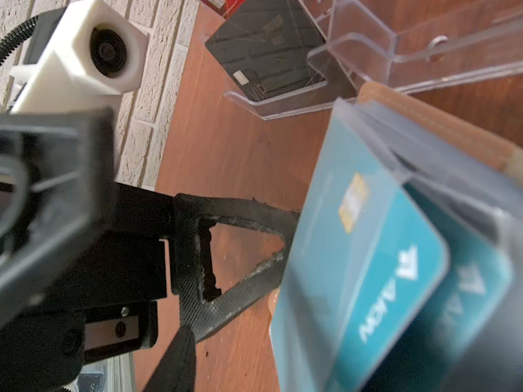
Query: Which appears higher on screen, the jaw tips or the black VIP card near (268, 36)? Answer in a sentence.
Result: In the frame, the black VIP card near (268, 36) appears higher than the jaw tips.
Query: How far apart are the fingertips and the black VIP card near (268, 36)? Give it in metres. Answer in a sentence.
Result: The black VIP card near (268, 36) is 0.113 m away.
